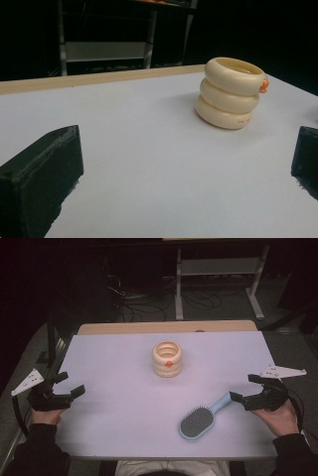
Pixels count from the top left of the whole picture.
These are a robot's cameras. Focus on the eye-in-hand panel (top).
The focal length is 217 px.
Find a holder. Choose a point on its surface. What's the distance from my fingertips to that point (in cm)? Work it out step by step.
Where the fingertips would meet: at (186, 133), depth ≈ 11.4 cm
Holder: at (232, 94), depth ≈ 33.3 cm
Ahead = object depth - fingertip depth = 33.3 - 11.4 = 21.9 cm
Right of the fingertips ≈ 9.1 cm
Down from the fingertips ≈ -4.5 cm
Distance = √(ahead² + right² + down²) = √(21.9² + 9.1² + (-4.5)²) = 24.1 cm
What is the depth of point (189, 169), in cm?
27.5
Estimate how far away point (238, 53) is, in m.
1.358
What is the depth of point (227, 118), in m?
0.351
